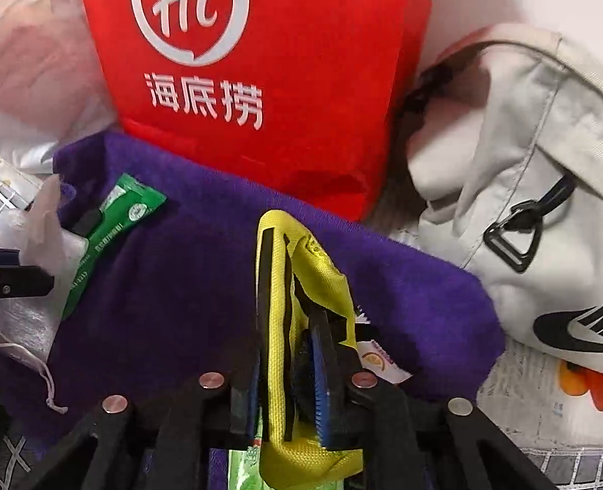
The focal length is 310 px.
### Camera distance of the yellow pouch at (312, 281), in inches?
4.8 inches

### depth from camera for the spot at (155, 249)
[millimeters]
205 millimeters

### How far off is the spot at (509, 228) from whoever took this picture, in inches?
5.7 inches

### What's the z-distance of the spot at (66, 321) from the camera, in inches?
6.5 inches

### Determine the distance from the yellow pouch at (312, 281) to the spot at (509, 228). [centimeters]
11.6 centimeters

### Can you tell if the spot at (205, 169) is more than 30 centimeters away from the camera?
No

